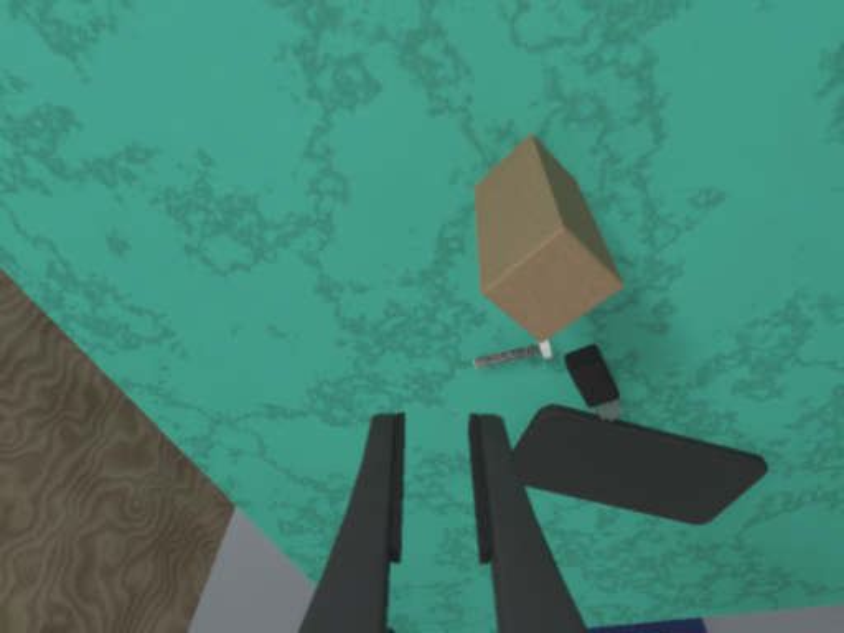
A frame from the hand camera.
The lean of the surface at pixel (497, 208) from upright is 0°.
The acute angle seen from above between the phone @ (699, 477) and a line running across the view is 16°.
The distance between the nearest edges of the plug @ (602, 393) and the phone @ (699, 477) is 0.2 inches.
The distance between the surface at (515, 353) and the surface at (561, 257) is 4.8 inches.
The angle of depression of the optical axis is 53°.
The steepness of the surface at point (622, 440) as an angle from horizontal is 1°.
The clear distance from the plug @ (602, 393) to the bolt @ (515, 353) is 0.3 inches.
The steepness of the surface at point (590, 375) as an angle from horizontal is 2°.
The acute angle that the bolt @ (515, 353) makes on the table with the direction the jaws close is 21°.
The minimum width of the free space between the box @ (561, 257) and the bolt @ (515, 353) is 2.4 inches.
